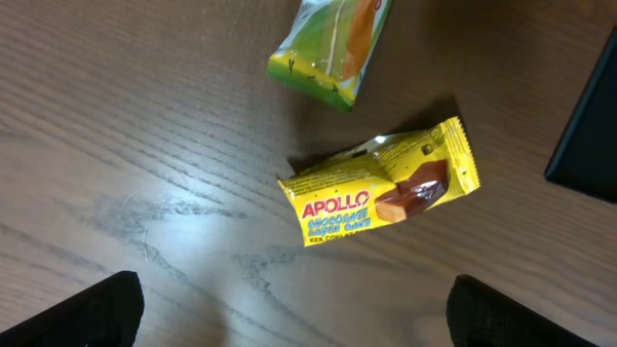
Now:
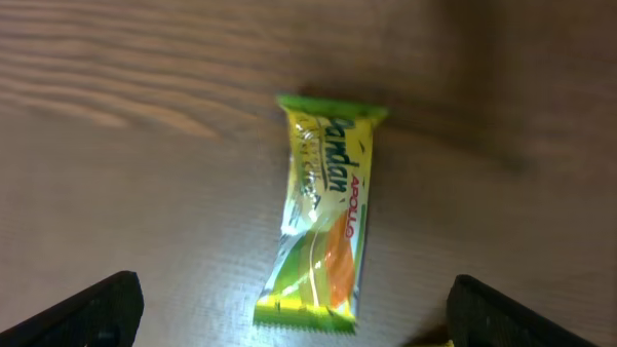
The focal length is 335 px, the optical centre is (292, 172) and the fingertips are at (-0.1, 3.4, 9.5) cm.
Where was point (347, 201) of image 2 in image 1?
out of view
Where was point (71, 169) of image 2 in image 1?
out of view
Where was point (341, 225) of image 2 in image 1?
out of view
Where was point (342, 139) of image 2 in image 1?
out of view
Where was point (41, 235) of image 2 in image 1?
out of view
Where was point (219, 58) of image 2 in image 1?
out of view
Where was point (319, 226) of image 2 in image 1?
out of view
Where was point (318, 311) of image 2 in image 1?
[325, 82]
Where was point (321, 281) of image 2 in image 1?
[341, 45]
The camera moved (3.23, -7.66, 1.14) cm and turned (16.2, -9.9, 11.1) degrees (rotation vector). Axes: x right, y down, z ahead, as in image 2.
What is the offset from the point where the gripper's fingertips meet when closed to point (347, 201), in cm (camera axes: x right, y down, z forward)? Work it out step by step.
Same point in image 1: out of view, so can't triangulate
Depth ≈ 16.5 cm
Right of the camera = (x − centre x) × depth / focal length = (347 − 292) × 16.5 / 335 = 2.7 cm
Down from the camera = (y − centre y) × depth / focal length = (201 − 172) × 16.5 / 335 = 1.4 cm
Offset = (right, down, depth) − fingertips = (2.7, 1.4, 16.5) − (-0.1, 3.4, 9.5) = (2.8, -2.0, 7.0) cm
If I closed now, would that point be between the fingertips? no
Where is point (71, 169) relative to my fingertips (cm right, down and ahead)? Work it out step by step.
Same point in image 1: out of view, so can't triangulate
Depth ≈ 22.1 cm
Right of the camera ≈ -14.8 cm
Down from the camera ≈ -0.2 cm
Offset = (right, down, depth) − fingertips = (-14.8, -0.2, 22.1) − (-0.1, 3.4, 9.5) = (-14.7, -3.6, 12.6) cm
If I closed now, would that point be between the fingertips? no
